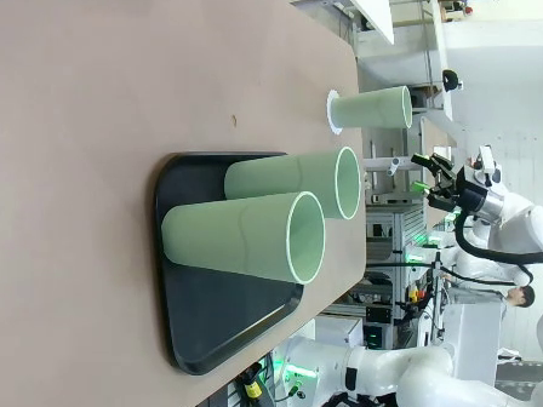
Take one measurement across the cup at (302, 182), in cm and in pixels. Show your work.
Real size ~ 17.1 cm
Endpoints: (224, 182), (360, 182)
Size in pixels = 360 - 224 = 136 px
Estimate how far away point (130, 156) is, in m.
0.41
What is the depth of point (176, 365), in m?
0.50
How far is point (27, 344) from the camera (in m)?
0.32
